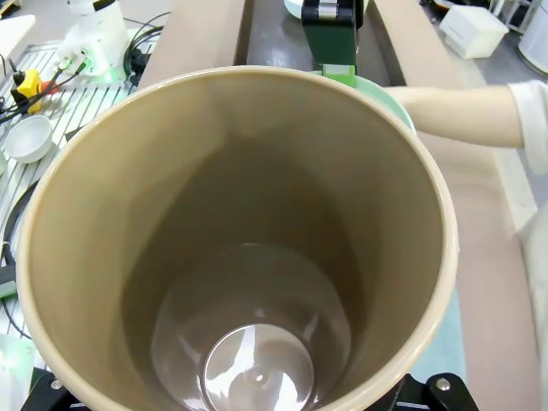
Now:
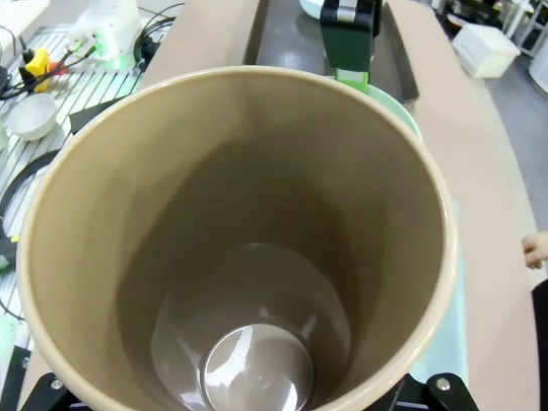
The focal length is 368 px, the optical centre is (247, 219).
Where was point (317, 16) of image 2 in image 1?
[299, 16]
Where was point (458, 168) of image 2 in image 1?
[452, 161]
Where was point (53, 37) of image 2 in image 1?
[42, 54]
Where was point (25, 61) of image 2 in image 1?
[17, 83]
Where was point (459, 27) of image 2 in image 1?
[446, 9]
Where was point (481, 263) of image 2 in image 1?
[480, 254]
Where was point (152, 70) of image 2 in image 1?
[144, 81]
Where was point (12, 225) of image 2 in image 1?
[20, 249]
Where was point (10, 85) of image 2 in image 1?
[4, 108]
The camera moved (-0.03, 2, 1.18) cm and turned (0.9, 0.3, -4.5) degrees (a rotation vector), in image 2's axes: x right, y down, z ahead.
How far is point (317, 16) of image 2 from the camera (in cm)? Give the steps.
Match in image 1: (299, 16)
Lens distortion: too large to triangulate
Depth ≈ 60.9 cm
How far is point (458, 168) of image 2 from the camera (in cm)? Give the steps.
Match in image 1: (452, 161)
Lens distortion: too large to triangulate
Depth ≈ 47.7 cm
